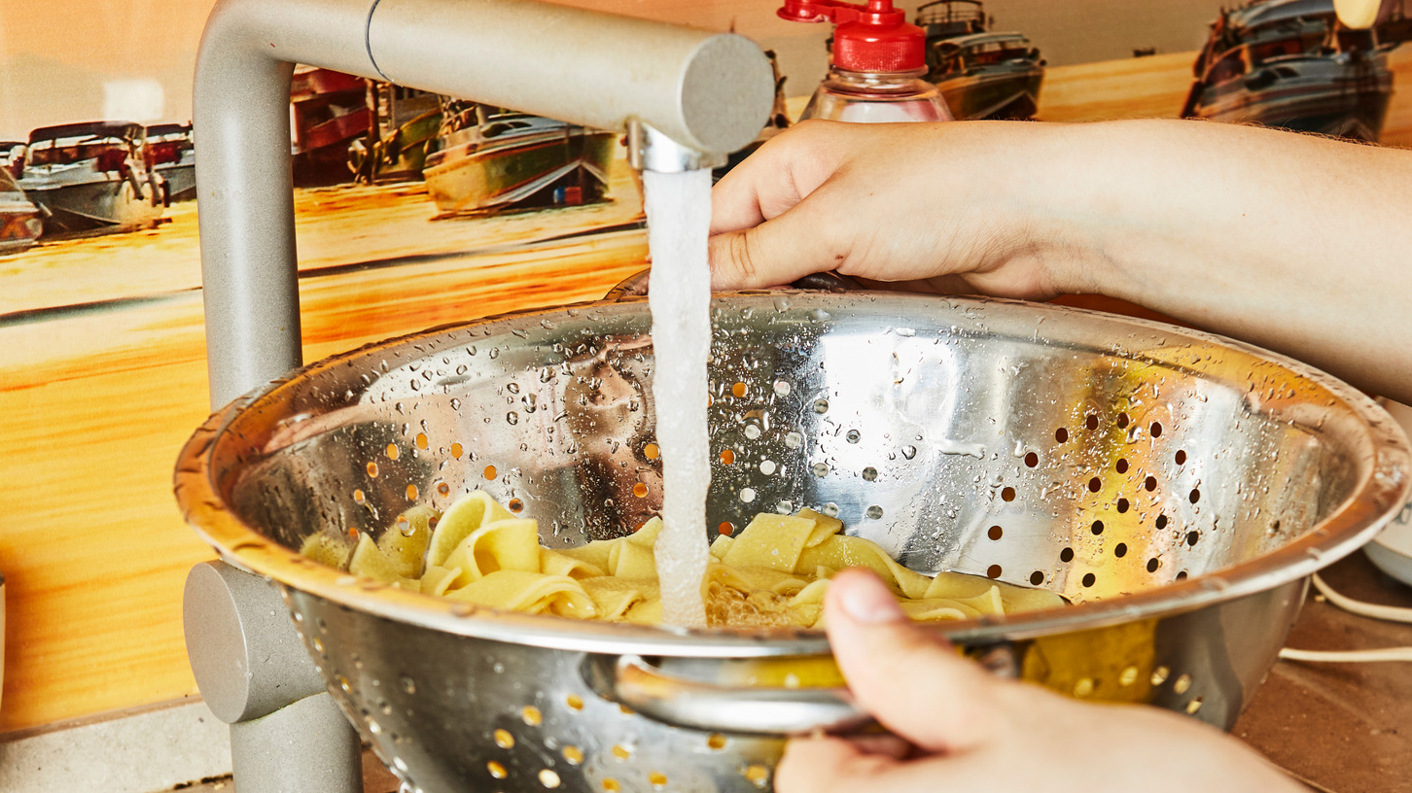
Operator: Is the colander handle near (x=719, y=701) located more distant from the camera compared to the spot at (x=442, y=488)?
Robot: Nope.
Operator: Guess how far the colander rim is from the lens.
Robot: Roughly 390 mm.
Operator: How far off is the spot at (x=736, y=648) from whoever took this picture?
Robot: Roughly 389 mm.
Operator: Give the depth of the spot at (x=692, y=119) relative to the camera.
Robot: Roughly 416 mm.
